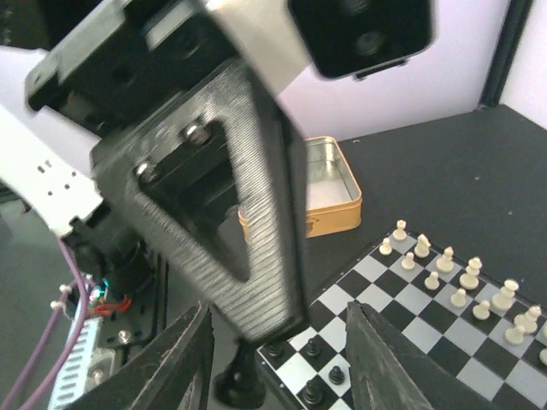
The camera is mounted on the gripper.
end effector to the board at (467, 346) axial: 179 millimetres
hand-cam up/down offset from the gripper axis to the board: 211 millimetres down
the glossy black pawn at (240, 389) alignment move from the gripper axis: 11 millimetres left, 13 millimetres down
gripper lateral delta to the board: 201 millimetres right
